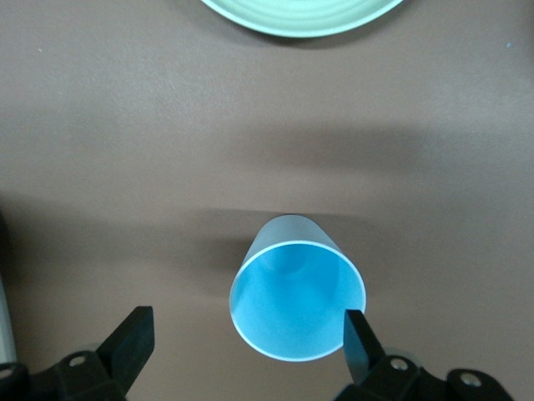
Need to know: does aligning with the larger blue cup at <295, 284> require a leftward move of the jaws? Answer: no
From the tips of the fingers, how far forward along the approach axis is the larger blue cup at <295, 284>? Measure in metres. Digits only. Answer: 0.090
